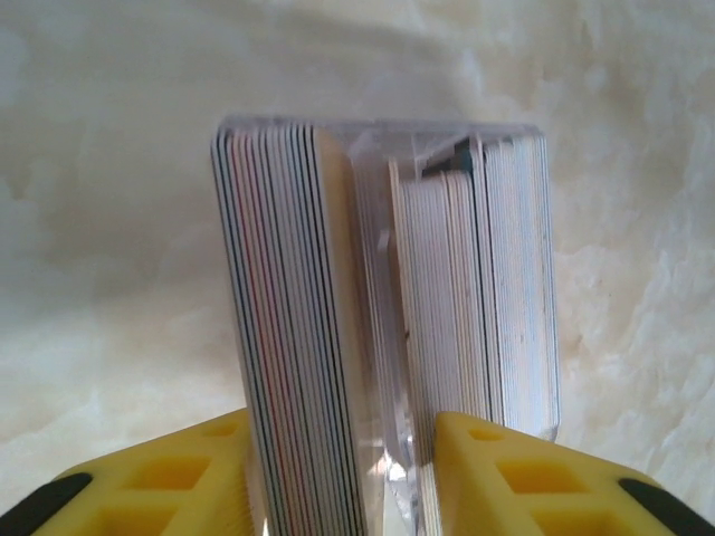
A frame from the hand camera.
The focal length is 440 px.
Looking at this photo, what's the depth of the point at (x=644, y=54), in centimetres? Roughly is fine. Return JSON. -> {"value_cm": 23}
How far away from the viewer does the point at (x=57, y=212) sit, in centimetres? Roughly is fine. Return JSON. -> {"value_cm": 12}
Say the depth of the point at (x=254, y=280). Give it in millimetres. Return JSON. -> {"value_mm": 68}
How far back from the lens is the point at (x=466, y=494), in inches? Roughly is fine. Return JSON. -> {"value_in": 3}
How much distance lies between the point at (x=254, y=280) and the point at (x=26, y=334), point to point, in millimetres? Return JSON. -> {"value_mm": 86}
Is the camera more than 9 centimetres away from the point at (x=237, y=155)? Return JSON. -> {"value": false}
